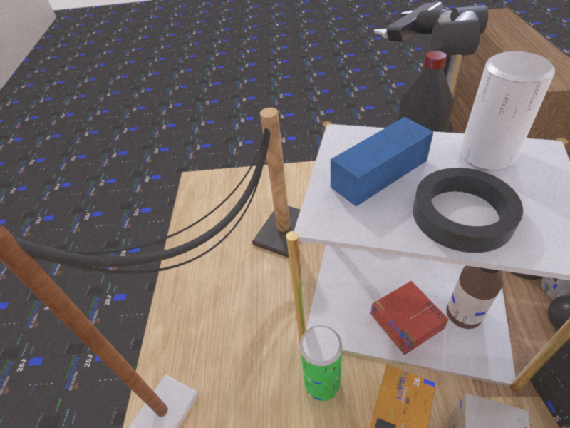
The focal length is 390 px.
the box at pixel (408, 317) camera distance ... 60 cm.
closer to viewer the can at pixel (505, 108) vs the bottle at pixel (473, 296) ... The can.
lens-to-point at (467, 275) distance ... 55 cm.
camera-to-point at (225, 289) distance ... 71 cm.
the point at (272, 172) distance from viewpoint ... 66 cm.
